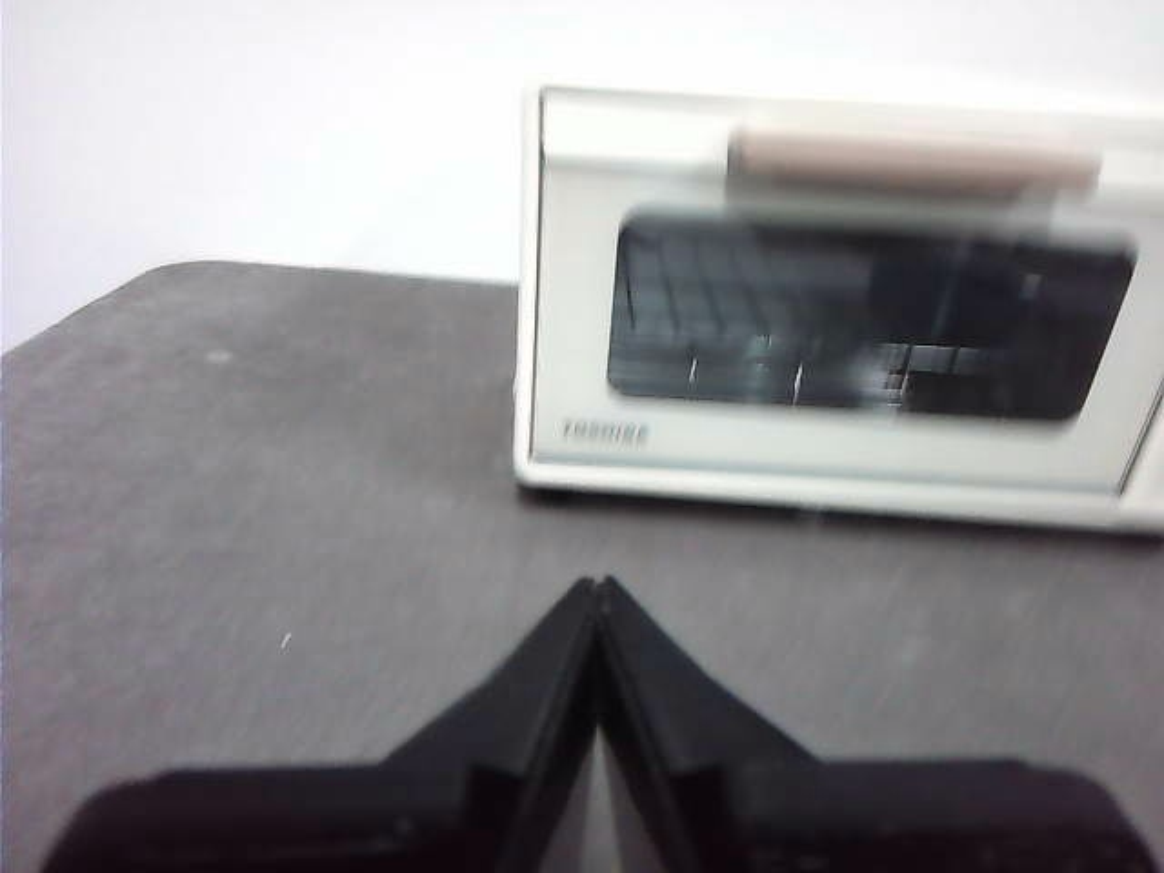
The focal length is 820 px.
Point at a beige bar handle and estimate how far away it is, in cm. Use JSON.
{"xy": [964, 168], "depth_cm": 30.9}
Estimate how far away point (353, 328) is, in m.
0.631
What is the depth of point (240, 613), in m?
0.340
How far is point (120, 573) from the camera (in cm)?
35.6
